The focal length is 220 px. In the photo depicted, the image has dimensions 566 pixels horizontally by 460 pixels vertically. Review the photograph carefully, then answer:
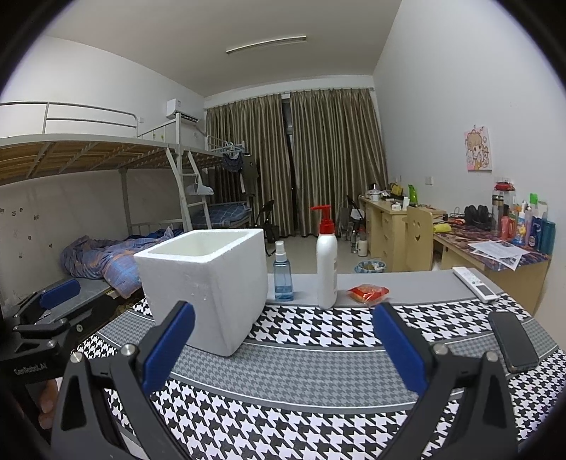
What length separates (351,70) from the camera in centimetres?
294.5

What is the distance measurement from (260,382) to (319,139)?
12.818ft

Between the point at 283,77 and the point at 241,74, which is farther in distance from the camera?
the point at 283,77

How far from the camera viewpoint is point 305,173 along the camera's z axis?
146.97 inches

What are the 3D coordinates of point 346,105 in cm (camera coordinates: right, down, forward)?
(113.9, -246.0, 327.4)

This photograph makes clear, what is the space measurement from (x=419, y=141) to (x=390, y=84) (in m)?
1.27

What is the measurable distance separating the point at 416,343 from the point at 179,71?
13.652ft

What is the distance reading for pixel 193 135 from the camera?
3.56 meters

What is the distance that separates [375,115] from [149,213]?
4080 millimetres

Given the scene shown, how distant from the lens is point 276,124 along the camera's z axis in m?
3.60

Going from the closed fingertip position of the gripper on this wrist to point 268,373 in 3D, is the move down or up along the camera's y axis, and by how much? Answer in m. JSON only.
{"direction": "down", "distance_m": 0.148}

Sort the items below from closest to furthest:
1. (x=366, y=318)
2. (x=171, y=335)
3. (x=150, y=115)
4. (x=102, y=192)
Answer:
1. (x=171, y=335)
2. (x=366, y=318)
3. (x=102, y=192)
4. (x=150, y=115)

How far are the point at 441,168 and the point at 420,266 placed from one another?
1173mm

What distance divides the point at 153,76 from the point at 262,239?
148.18 inches

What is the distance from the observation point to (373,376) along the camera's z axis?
0.758ft

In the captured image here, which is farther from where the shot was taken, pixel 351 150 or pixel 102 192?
pixel 351 150

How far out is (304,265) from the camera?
2.67m

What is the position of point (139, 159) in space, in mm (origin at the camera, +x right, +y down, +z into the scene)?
(-1598, -901, 1897)

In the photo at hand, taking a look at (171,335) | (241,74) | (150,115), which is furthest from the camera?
(241,74)

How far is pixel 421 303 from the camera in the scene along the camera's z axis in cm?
37.6

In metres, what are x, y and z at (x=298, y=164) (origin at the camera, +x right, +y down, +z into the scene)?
(0.266, -1.368, 3.711)

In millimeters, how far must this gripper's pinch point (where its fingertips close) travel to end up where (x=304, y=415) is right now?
175

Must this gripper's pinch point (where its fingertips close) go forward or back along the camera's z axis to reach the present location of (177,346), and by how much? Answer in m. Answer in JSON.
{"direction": "back", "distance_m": 0.045}

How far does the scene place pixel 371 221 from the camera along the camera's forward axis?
2.55 m

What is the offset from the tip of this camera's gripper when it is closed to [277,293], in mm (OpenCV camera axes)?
(-15, 78, 331)

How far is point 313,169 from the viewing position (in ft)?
12.07

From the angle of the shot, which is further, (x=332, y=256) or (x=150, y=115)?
(x=150, y=115)
